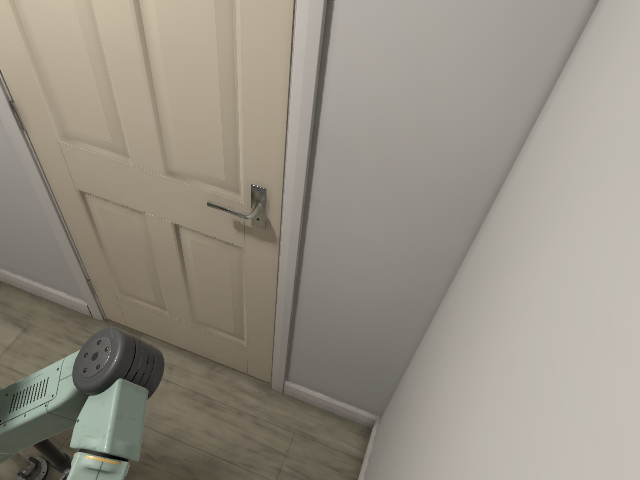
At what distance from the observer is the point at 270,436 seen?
1.84 meters

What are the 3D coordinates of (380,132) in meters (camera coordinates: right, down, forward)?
(0.121, -0.214, 0.953)

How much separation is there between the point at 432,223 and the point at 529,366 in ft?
2.06

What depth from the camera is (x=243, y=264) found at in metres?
1.45

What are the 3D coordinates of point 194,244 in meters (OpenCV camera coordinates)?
(-0.385, 0.014, 1.465)

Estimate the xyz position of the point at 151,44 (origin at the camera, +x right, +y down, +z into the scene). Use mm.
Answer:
(-356, -413, 1011)

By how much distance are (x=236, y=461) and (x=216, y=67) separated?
1413 millimetres

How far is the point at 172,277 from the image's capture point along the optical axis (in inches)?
64.76

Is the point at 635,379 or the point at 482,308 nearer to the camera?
the point at 635,379

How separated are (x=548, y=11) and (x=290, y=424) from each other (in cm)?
164.3

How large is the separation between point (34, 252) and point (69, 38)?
1.10 metres

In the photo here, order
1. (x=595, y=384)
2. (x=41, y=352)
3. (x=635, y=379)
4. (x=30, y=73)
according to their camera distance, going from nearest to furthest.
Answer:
(x=635, y=379) → (x=595, y=384) → (x=30, y=73) → (x=41, y=352)

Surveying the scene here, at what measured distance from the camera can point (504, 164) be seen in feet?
2.98

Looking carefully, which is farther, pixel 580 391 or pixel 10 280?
pixel 10 280

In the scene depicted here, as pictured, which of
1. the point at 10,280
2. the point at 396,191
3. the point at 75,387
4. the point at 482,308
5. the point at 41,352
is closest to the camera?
the point at 75,387

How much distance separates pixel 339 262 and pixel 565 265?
0.84 meters

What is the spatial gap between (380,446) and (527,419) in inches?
47.76

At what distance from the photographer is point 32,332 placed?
2019mm

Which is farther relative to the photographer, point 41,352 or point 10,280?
point 10,280

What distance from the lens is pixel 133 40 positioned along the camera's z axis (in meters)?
1.01

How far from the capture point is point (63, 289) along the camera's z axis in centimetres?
202.8

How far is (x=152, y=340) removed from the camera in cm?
205.2

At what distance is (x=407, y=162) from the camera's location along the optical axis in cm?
98.1
